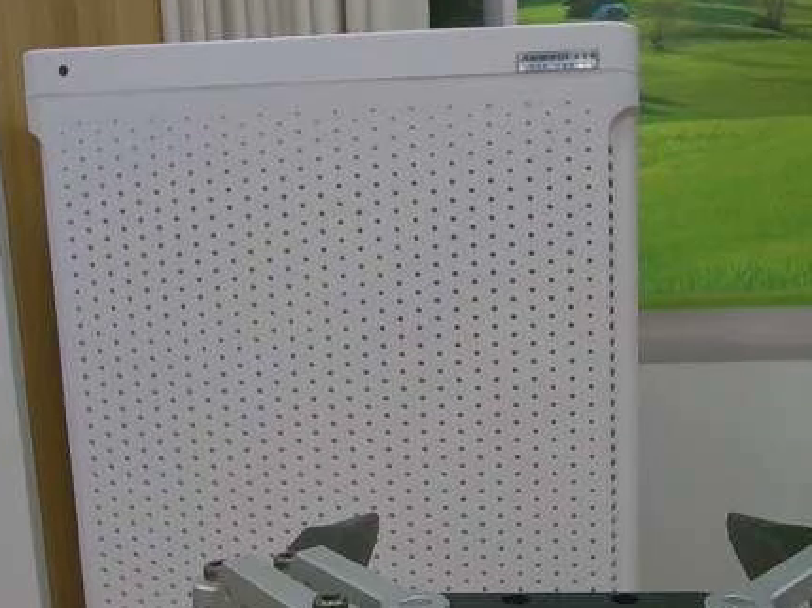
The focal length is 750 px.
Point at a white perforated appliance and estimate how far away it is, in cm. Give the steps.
Location: (343, 256)
Endpoints: (69, 429), (632, 400)
Span in pixels = sqrt((632 - 69)^2 + (429 - 400)^2) = 564 px
Real span: about 53.5 cm
Depth = focal length * real span / span in pixels = 750 * 53.5 / 564 = 71.1 cm
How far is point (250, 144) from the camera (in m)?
0.657
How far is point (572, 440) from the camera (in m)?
0.673
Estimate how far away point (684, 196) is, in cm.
113.8
